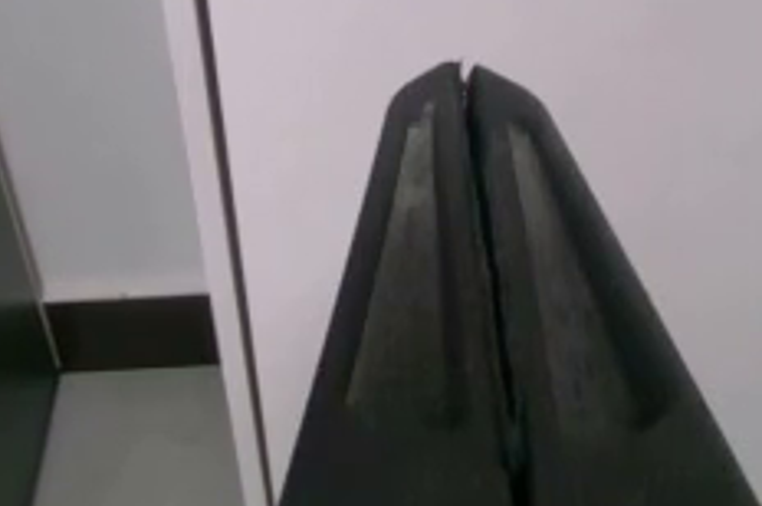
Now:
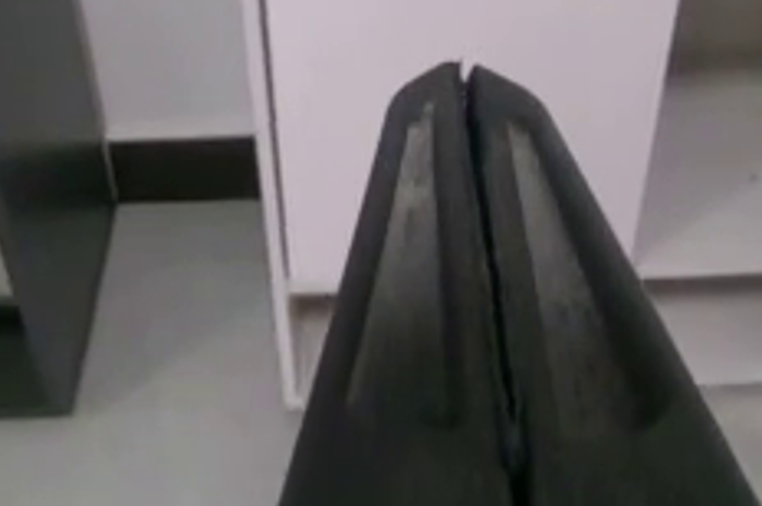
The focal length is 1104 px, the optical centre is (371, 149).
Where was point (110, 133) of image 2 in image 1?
[45, 292]
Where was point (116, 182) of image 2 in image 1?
[58, 348]
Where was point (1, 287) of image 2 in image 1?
out of view
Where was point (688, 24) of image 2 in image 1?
out of view
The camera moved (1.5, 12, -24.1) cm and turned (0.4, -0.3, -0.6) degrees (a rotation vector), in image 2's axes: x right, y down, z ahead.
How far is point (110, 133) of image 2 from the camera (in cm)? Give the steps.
In image 1: (45, 292)
Lens distortion: small
With the camera's turn undone = (45, 292) rotated by (-0.4, 0.3, 0.6) degrees = (49, 296)
Parallax in y = 296 − 133 = 163 px
Pixels from centre = 296 − 149 = 147 px
Depth = (focal length × move down − pixels from centre × move ahead) ÷ parallax = (1104 × 12 − 147 × (-24.1)) ÷ 163 = (13248 − (-3542.7)) ÷ 163 = 16790.7 ÷ 163 = 103.0 cm
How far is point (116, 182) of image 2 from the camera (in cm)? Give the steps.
In image 1: (58, 348)
Lens distortion: small
With the camera's turn undone = (58, 348) rotated by (-0.4, 0.3, 0.6) degrees = (62, 352)
Parallax in y = 352 − 182 = 170 px
Pixels from centre = 352 − 149 = 203 px
Depth = (focal length × move down − pixels from centre × move ahead) ÷ parallax = (1104 × 12 − 203 × (-24.1)) ÷ 170 = (13248 − (-4892.3)) ÷ 170 = 18140.3 ÷ 170 = 106.7 cm
